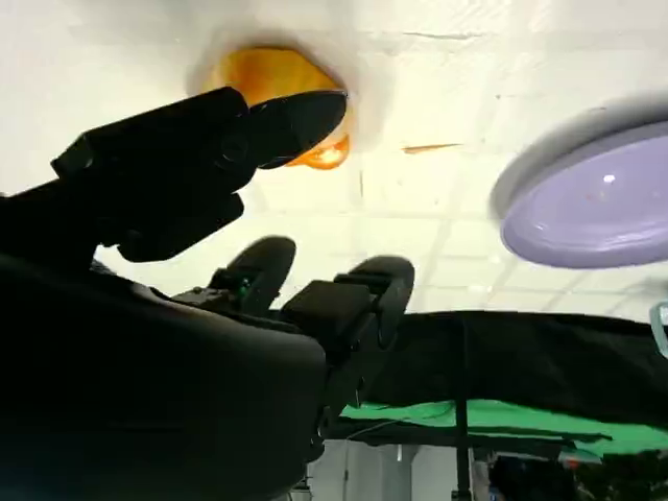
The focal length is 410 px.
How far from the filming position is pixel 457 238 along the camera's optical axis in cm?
41.4

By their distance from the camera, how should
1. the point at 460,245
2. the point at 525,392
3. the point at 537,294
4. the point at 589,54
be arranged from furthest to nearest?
the point at 525,392, the point at 537,294, the point at 460,245, the point at 589,54

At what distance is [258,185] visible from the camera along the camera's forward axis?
357 millimetres

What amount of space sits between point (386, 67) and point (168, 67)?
13.4 cm

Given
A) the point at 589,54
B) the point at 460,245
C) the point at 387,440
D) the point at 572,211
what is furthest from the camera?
the point at 387,440

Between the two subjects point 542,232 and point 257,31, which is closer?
point 257,31

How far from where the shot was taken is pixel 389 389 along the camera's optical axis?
887mm

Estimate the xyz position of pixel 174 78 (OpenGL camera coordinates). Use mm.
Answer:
(-102, 112, -258)

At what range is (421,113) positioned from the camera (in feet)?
0.885

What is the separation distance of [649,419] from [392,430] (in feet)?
1.862

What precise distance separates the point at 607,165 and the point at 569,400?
29.11 inches

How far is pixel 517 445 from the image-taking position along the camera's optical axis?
1.255m

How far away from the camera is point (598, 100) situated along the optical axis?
0.820 ft

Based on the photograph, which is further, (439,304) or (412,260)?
(439,304)

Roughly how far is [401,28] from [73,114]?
0.238 m

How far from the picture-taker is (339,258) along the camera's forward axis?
1.565ft

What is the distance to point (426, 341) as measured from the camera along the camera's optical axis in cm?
92.8

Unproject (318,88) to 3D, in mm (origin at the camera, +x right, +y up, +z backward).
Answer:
(-9, 98, -239)

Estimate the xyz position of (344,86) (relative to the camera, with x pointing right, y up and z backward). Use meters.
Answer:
(0.006, 0.105, -0.254)

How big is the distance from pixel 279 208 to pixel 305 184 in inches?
1.95

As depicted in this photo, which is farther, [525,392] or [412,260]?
[525,392]

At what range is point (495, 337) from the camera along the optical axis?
91.5 centimetres

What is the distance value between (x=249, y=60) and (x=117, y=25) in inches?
3.04
